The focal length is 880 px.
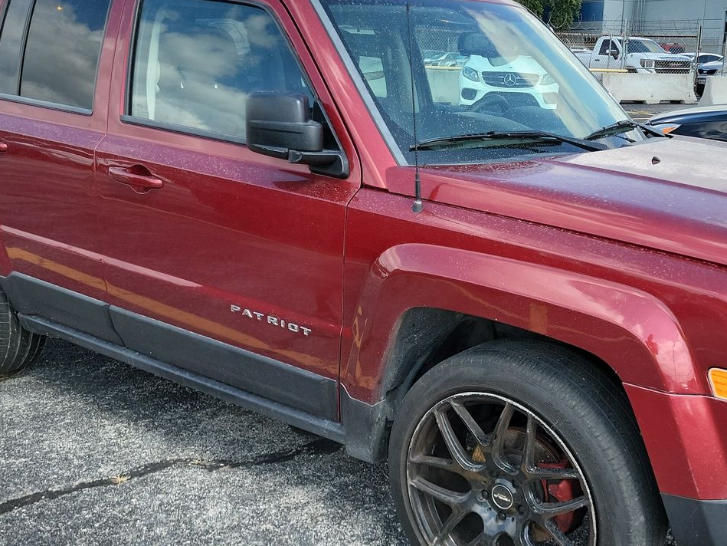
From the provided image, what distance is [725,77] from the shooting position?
19039 mm

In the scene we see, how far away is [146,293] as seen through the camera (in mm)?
3450

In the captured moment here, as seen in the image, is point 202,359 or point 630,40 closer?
point 202,359

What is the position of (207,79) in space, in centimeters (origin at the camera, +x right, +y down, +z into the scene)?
(-54, -68, 323)

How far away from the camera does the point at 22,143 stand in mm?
3792

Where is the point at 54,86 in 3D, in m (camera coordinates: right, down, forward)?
(-1.24, -0.75, 3.76)

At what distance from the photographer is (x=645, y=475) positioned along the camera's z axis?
89.0 inches

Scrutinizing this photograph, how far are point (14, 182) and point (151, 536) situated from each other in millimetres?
1662

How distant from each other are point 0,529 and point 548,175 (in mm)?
2255

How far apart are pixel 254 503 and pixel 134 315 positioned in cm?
87

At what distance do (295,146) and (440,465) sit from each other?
1045 mm

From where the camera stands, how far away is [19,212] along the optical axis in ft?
12.9

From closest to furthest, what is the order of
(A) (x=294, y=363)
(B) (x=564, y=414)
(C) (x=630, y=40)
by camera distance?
1. (B) (x=564, y=414)
2. (A) (x=294, y=363)
3. (C) (x=630, y=40)

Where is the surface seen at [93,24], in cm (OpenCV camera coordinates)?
(-104, -96, 360)

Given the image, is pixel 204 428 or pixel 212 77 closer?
pixel 212 77

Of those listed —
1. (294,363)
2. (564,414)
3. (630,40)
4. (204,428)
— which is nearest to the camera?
(564,414)

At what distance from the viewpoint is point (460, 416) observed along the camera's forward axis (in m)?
2.54

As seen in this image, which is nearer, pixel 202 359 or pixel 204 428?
pixel 202 359

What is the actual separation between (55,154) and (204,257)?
0.89m

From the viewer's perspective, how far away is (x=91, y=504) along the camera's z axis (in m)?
3.37

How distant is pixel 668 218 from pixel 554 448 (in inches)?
28.2

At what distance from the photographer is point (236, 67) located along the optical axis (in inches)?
124

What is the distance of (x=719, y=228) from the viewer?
2173mm
